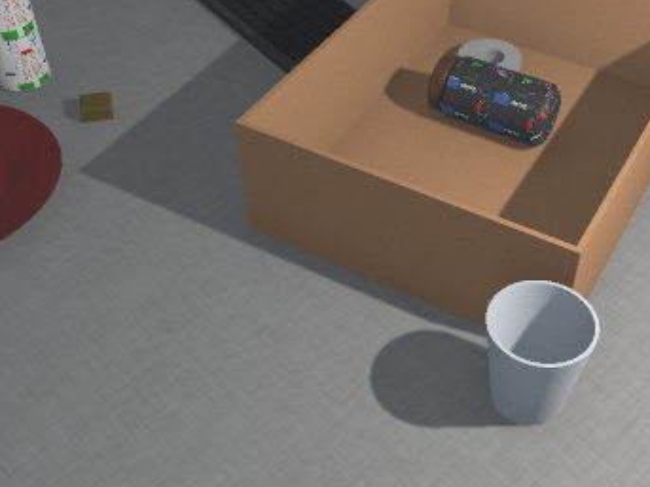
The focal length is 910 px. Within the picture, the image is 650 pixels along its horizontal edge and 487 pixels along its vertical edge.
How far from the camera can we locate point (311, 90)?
838mm

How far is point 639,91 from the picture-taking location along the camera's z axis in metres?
0.965

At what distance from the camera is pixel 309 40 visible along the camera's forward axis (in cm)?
102.9

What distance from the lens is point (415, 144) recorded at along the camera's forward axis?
0.913 meters

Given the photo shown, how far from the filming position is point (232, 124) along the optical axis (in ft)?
3.115

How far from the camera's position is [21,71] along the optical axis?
3.199 feet

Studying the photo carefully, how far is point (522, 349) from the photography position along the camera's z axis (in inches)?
27.62

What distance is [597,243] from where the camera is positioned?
69.6 cm

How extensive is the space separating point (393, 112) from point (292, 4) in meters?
0.218

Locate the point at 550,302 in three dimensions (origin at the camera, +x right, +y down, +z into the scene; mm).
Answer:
(168, 44, 669)

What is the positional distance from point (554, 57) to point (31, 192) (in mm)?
569

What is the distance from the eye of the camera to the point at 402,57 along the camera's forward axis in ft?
3.245

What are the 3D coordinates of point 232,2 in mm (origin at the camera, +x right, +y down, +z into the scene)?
(-106, -279, 1083)

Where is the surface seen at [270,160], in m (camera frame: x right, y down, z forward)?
(-0.044, -0.069, 0.762)
